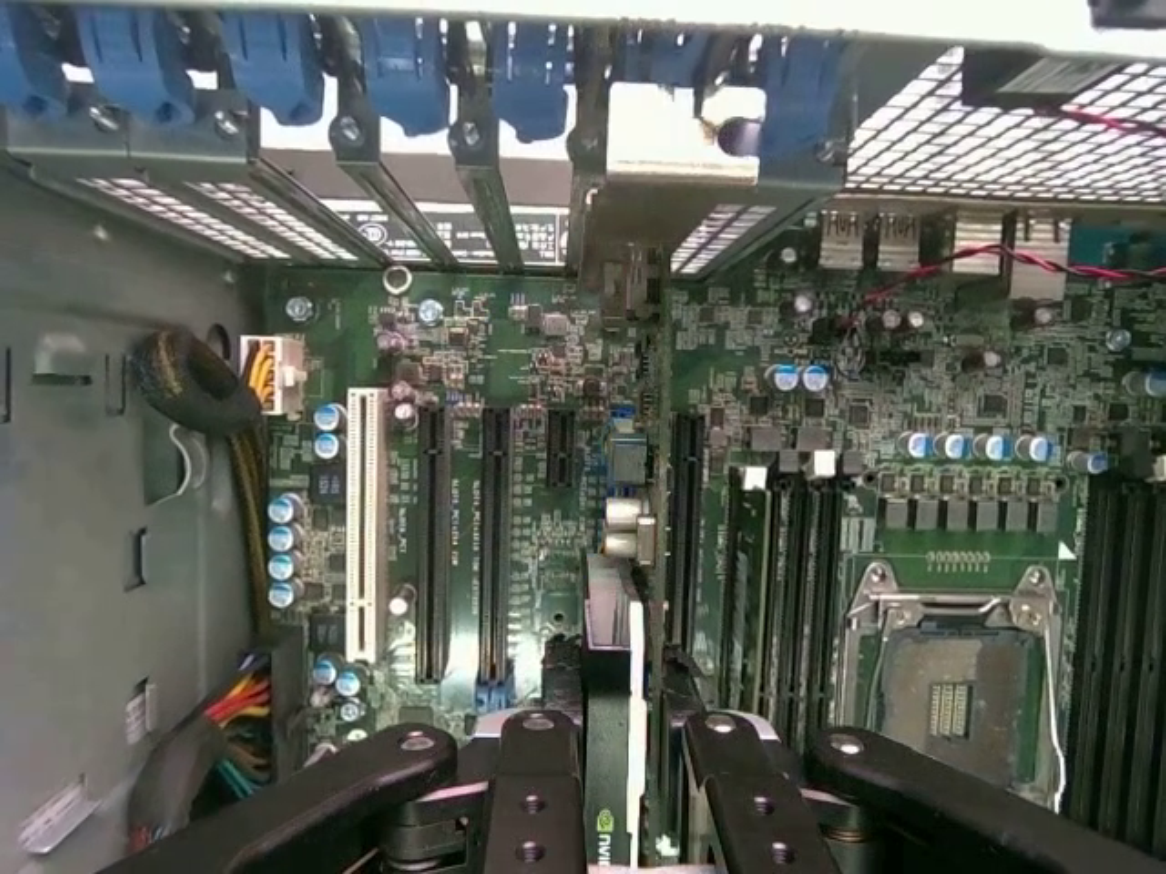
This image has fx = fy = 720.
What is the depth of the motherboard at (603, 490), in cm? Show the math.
True size ≈ 27.6 cm
Opposite edges: (271, 463), (1088, 530)
Apparent size = √((1088 - 271)² + (530 - 463)²) = 820 px
Distance from the camera = focal length × true size / apparent size = 720 × 27.6 / 820 = 24.2 cm
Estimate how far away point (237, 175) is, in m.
0.128
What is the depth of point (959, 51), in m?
0.117
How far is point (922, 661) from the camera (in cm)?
24.3
